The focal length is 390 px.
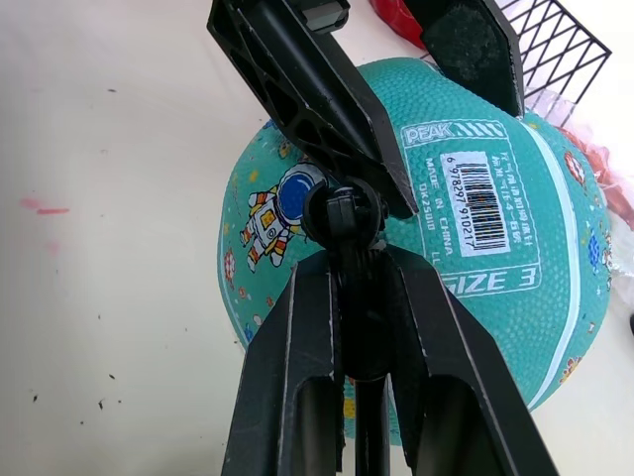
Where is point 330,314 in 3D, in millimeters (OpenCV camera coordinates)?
(3, 14, 70)

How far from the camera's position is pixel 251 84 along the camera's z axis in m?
0.119

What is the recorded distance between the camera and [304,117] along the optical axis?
10.6cm

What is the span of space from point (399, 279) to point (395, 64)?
9.4 cm

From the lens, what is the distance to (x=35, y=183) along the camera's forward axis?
0.705 feet

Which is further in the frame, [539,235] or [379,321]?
[539,235]

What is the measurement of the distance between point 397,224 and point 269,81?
55 millimetres

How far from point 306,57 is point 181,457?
176mm

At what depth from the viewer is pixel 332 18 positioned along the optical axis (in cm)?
11.7

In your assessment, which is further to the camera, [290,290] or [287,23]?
[287,23]

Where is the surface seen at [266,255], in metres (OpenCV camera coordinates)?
(-0.015, 0.006, 0.119)

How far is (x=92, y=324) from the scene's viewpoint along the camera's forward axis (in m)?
0.189

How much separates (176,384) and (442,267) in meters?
0.151

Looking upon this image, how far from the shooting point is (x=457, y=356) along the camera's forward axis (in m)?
0.061

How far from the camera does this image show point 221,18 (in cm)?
11.2

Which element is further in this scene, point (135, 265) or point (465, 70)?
point (135, 265)

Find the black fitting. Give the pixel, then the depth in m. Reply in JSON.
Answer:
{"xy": [343, 213], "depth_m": 0.088}

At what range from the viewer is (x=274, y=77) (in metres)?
0.107
